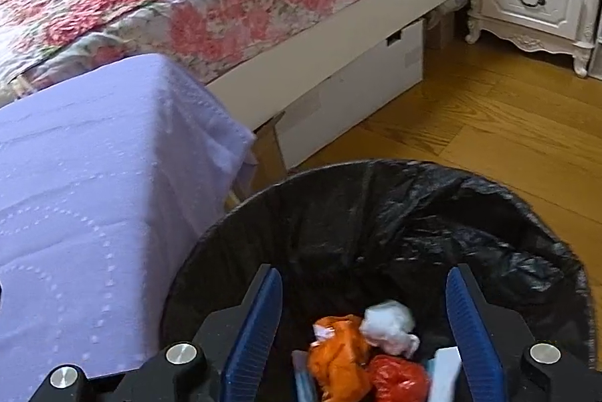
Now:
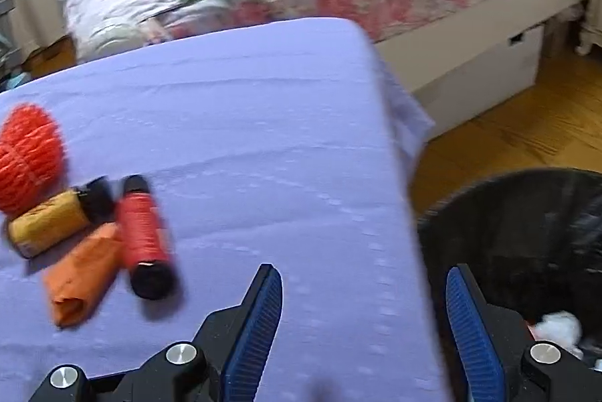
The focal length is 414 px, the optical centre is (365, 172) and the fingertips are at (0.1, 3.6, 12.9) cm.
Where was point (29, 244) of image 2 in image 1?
out of view
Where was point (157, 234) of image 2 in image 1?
out of view
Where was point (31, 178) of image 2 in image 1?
out of view
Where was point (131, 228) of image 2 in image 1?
out of view
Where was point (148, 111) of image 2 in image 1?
out of view
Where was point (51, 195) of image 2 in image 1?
out of view
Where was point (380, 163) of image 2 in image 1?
[133, 184]
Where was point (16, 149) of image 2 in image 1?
out of view
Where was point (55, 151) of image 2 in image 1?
out of view
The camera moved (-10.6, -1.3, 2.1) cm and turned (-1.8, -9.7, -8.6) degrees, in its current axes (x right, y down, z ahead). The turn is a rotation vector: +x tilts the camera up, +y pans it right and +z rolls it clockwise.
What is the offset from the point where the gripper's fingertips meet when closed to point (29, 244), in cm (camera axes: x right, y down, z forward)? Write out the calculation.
Match in image 1: out of view, so can't triangulate
Depth by eye ≈ 17.1 cm
Right of the camera ≈ -18.7 cm
Down from the camera ≈ 4.0 cm
Offset = (right, down, depth) - fingertips = (-18.7, 4.0, 17.1) - (0.1, 3.6, 12.9) = (-18.8, 0.4, 4.2) cm
Would the fingertips close on that exact spot? no
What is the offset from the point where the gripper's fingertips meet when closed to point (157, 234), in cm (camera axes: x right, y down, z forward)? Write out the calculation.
Match in image 1: out of view, so can't triangulate
Depth by eye ≈ 17.0 cm
Right of the camera ≈ -9.5 cm
Down from the camera ≈ 2.8 cm
Offset = (right, down, depth) - fingertips = (-9.5, 2.8, 17.0) - (0.1, 3.6, 12.9) = (-9.6, -0.8, 4.1) cm
Would the fingertips close on that exact spot? no
